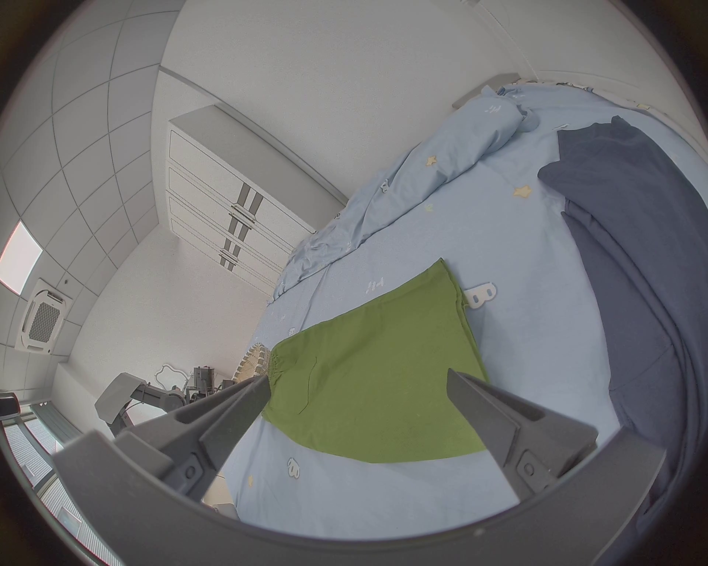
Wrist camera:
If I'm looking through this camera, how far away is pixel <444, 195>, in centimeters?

40.3

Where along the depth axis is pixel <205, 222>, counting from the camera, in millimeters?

1586

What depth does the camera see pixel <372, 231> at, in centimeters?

58.3

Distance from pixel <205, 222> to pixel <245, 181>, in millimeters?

841

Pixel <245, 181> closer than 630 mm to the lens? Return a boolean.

false

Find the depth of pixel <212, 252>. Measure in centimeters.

202.0

